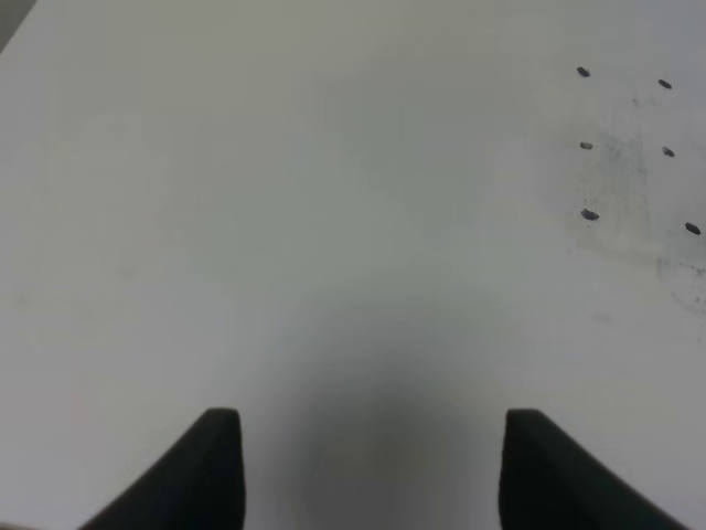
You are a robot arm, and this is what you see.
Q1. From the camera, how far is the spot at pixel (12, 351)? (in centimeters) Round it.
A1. 32 cm

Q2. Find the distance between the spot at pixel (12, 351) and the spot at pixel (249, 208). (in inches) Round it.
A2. 6 in

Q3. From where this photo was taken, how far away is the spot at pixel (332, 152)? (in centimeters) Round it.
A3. 42 cm

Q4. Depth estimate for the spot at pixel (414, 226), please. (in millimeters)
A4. 404 mm

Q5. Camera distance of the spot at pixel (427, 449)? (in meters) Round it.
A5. 0.33 m

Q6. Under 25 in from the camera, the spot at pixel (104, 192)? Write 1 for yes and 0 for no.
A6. 1

